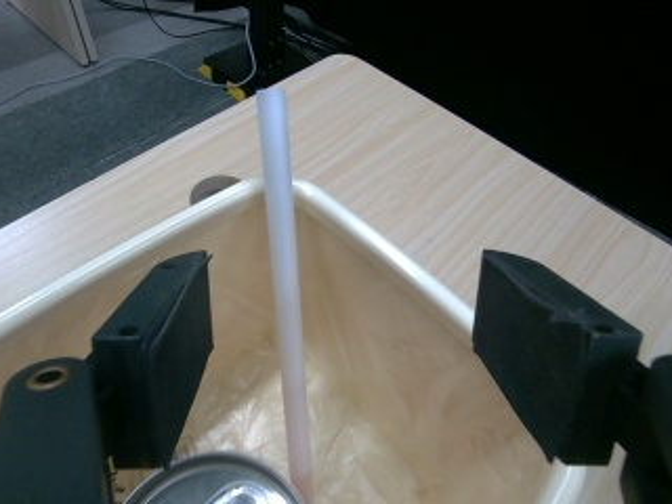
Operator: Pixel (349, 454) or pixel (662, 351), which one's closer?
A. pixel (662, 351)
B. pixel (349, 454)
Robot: B
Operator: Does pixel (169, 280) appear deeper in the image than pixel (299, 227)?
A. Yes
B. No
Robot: B
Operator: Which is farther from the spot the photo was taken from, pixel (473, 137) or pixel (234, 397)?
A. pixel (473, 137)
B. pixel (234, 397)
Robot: A
